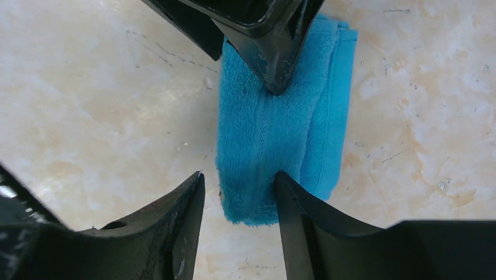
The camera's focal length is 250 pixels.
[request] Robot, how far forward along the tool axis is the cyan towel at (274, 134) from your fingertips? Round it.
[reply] 2 centimeters
